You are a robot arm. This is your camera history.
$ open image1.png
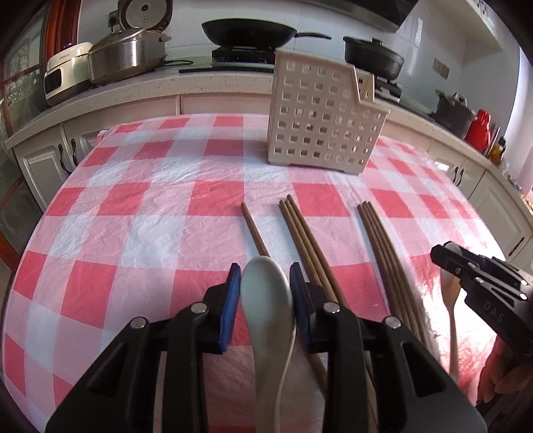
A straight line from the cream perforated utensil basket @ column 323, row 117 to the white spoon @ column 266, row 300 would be 20.9 centimeters long.
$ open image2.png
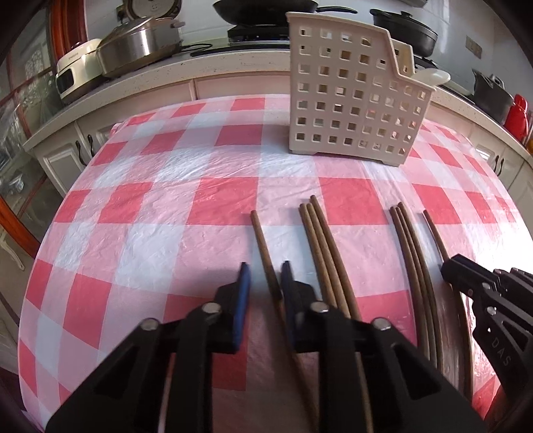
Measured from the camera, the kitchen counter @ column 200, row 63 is 27.3 centimeters away.
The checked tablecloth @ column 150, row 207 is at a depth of 17.1 centimeters.
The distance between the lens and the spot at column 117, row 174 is 21.0 centimeters.
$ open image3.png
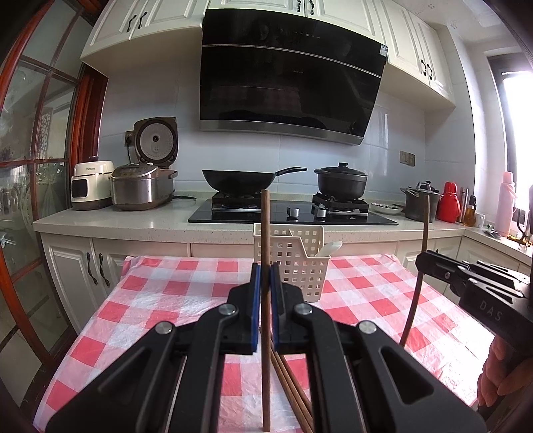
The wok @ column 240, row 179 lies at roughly 72.4 centimeters from the camera.
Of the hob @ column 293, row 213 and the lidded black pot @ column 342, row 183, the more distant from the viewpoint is the lidded black pot.
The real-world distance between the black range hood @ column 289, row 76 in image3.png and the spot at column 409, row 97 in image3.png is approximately 97.8 centimeters.
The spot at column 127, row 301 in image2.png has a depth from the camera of 11.6 centimeters.
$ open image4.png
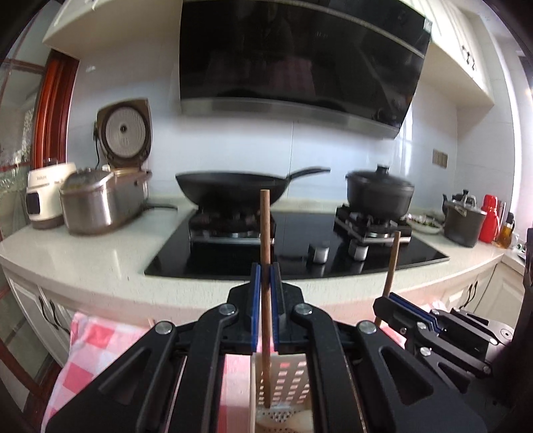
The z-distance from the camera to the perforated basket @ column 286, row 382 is 16.7 centimeters.
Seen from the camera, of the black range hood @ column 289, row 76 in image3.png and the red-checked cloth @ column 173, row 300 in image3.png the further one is the black range hood.
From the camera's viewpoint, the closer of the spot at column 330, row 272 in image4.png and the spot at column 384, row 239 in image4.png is the spot at column 330, row 272 in image4.png.
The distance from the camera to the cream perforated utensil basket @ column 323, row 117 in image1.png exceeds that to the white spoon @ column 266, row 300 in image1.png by 11.0 centimeters.
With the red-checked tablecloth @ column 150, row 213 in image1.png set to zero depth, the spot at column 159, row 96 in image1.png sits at 14.3 centimeters.
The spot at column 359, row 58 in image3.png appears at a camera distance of 70.0 centimeters.
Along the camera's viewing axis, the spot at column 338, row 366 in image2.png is 4.8 centimeters out.
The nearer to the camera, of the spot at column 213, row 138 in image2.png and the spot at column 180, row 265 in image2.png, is the spot at column 180, row 265 in image2.png.
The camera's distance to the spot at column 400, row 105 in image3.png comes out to 111.2 centimeters.
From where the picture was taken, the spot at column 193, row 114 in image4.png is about 70.8 centimeters away.
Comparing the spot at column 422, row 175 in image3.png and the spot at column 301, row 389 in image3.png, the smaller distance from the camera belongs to the spot at column 301, row 389 in image3.png.
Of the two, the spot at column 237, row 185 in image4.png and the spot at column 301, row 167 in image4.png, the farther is the spot at column 301, row 167 in image4.png.
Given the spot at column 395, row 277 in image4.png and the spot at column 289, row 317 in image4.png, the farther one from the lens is the spot at column 395, row 277 in image4.png.
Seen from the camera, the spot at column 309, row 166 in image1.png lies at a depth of 26.9 centimeters.
